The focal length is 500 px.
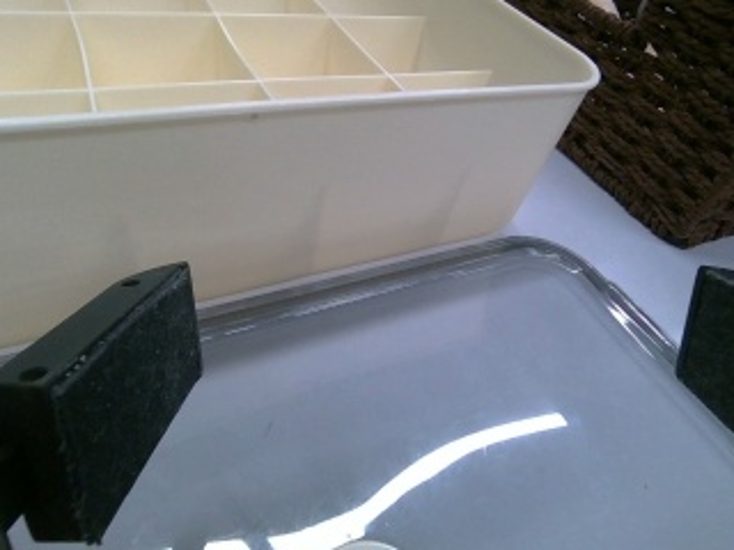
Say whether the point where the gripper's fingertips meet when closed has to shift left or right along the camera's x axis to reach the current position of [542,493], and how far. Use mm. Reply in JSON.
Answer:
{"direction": "right", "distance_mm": 39}

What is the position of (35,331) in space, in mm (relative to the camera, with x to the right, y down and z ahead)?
(-94, 16, 144)

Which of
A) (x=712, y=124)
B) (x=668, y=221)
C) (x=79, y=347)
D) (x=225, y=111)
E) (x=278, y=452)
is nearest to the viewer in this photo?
(x=79, y=347)

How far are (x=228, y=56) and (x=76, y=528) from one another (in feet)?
0.657

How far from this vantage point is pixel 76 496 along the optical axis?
6.2cm

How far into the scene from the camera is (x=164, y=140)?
4.84 inches

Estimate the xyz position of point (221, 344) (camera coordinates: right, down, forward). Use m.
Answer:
(-0.048, 0.023, 0.167)

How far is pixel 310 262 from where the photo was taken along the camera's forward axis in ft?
0.601

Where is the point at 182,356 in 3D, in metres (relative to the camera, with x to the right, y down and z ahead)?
(-0.032, 0.014, 0.087)

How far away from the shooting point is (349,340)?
6.94 inches

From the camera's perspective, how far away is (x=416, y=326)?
0.608ft

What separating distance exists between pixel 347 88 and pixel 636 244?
0.161 metres

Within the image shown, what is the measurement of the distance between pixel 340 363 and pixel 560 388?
0.260ft

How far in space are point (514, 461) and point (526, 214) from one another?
0.133 metres

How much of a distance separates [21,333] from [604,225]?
0.816 ft

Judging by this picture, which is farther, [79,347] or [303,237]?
[303,237]

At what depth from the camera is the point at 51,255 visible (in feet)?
0.437

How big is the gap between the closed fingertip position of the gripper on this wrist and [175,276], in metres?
0.053

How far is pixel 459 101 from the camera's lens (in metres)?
0.155

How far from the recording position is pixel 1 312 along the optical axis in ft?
0.459

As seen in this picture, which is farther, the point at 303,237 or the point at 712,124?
the point at 712,124

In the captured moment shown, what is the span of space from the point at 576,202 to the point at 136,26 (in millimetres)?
226

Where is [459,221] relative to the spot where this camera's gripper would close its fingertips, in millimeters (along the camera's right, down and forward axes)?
(25, -25, 96)

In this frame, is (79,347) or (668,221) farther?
(668,221)

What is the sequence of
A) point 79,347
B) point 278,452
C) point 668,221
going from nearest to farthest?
point 79,347
point 278,452
point 668,221

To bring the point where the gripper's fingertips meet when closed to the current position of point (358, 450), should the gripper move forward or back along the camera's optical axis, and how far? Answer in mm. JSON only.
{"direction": "forward", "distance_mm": 38}

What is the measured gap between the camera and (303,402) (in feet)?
0.517
